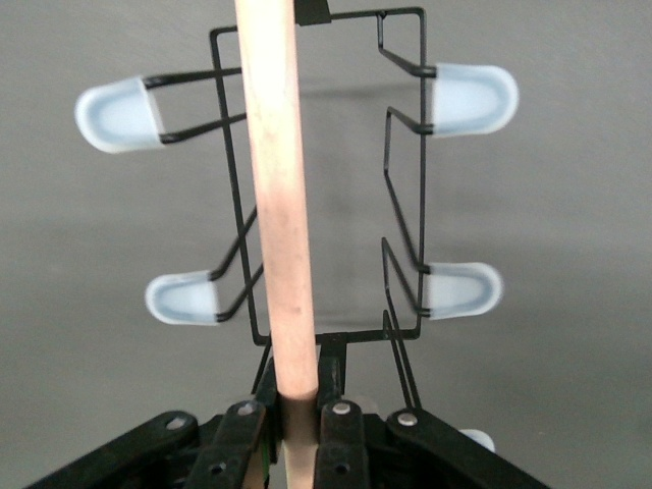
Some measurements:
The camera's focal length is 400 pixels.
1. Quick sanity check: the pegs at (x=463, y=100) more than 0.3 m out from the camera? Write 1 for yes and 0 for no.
0
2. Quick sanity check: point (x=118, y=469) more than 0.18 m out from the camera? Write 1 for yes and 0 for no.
0
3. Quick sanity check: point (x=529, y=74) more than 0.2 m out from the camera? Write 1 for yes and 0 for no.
1
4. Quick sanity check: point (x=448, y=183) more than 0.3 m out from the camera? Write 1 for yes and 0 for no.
1
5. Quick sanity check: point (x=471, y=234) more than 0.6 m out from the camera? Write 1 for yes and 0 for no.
0
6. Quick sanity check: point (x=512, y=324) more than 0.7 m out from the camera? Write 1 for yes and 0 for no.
0
